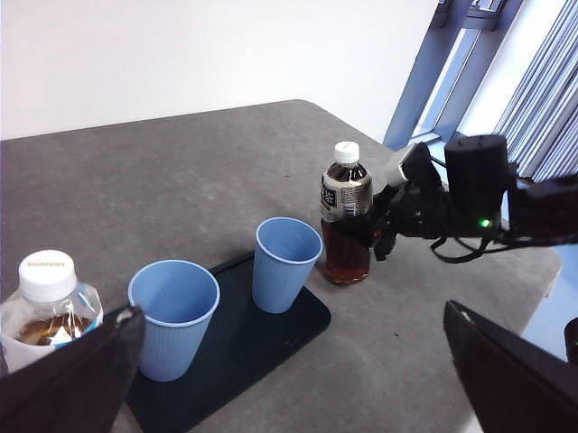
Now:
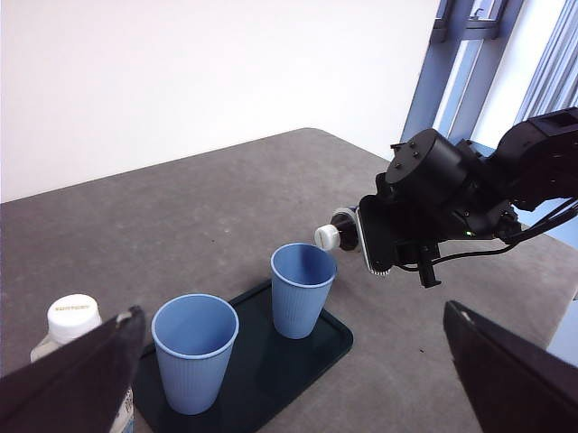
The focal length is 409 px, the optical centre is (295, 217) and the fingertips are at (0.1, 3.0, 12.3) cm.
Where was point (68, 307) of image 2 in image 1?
[41, 263]
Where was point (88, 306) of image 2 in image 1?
[63, 264]
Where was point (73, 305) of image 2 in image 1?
[48, 262]
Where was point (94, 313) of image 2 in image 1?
[70, 272]
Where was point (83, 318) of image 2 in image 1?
[58, 277]
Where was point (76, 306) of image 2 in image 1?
[50, 263]
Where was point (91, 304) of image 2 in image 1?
[67, 262]
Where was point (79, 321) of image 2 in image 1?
[53, 279]
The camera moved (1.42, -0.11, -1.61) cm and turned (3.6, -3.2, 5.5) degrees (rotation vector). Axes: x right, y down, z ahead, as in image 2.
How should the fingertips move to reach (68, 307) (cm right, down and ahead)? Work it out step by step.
Match in image 1: (41, 263)
Lens distortion: small
Corrected for the turn = (41, 263) rotated by (-3.6, 3.2, -5.5) degrees = (76, 310)
Parallax in x = 76 - 68 = 8 px, too small to triangulate
Depth by eye ≈ 27.6 cm
Right of the camera = (x - centre x) * depth / focal length = (68 - 295) * 27.6 / 409 = -15.3 cm
Down from the camera = (y - centre y) * depth / focal length = (307 - 217) * 27.6 / 409 = 6.1 cm
From the fingertips = (right, down, depth) - fingertips = (-15.3, 6.1, 27.6) - (0.1, 3.0, 12.3) = (-15.4, 3.1, 15.3) cm
Between the fingers? no
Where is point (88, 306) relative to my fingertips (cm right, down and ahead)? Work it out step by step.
Match in image 1: (63, 264)
Lens distortion: small
Corrected for the turn = (63, 264) rotated by (-3.6, 3.2, -5.5) degrees = (97, 309)
Parallax in x = 97 - 88 = 9 px, too small to triangulate
Depth by eye ≈ 28.1 cm
Right of the camera = (x - centre x) * depth / focal length = (88 - 295) * 28.1 / 409 = -14.2 cm
Down from the camera = (y - centre y) * depth / focal length = (306 - 217) * 28.1 / 409 = 6.1 cm
From the fingertips = (right, down, depth) - fingertips = (-14.2, 6.1, 28.1) - (0.1, 3.0, 12.3) = (-14.3, 3.1, 15.8) cm
Between the fingers? no
